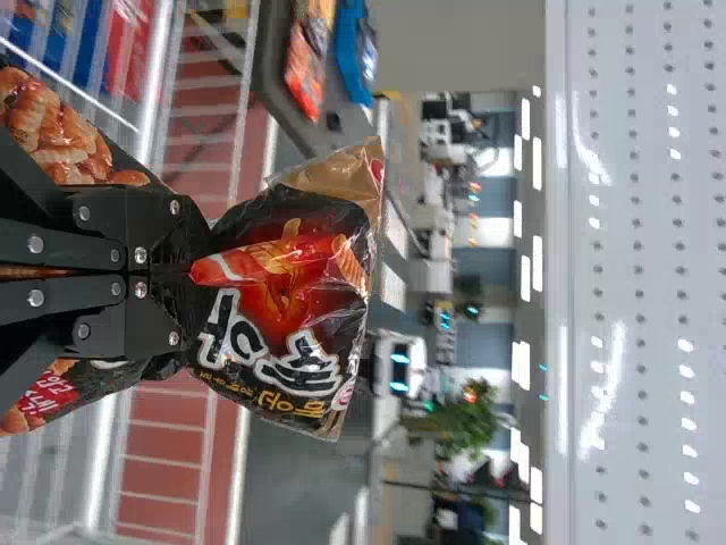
Range to the surface at (611, 27)?
12.8 inches
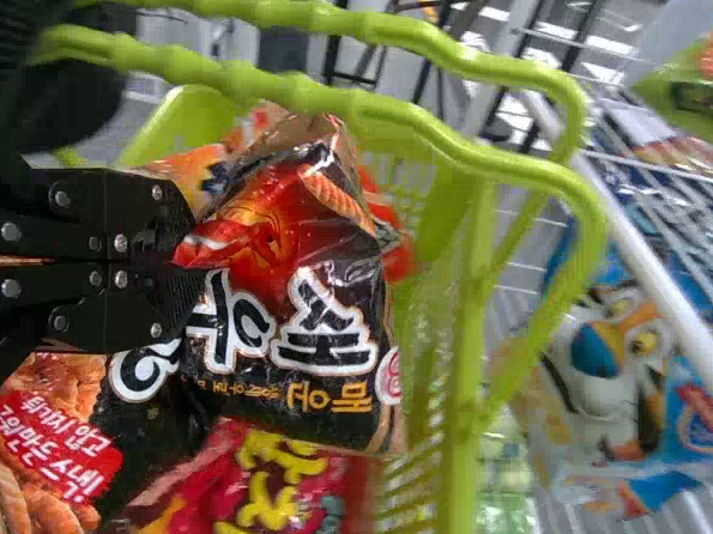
Range to the surface at (626, 496)?
15.4 inches
